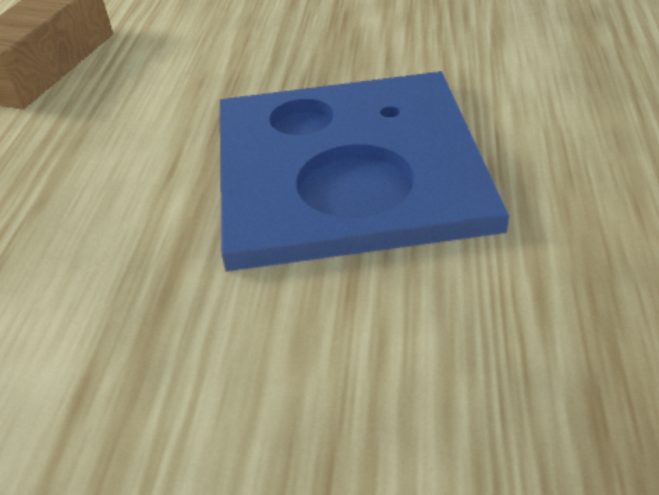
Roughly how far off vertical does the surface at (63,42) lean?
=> 0°.
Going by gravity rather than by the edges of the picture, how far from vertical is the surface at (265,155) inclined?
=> 90°.
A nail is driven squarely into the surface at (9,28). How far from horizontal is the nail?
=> 90°.
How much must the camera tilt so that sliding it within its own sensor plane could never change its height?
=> 47°.
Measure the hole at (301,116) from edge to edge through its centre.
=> 1 in.
